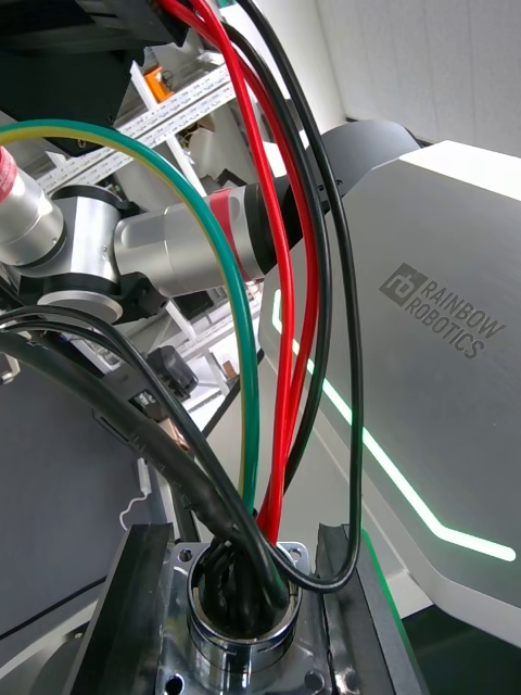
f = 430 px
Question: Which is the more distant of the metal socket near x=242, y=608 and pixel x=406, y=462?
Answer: pixel x=406, y=462

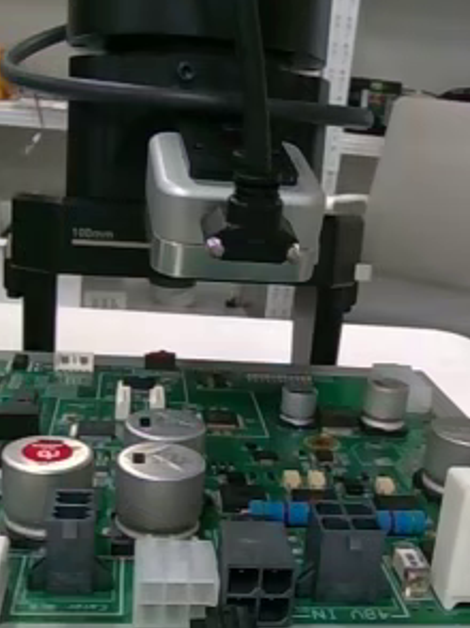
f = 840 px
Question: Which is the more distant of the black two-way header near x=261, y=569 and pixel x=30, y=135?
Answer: pixel x=30, y=135

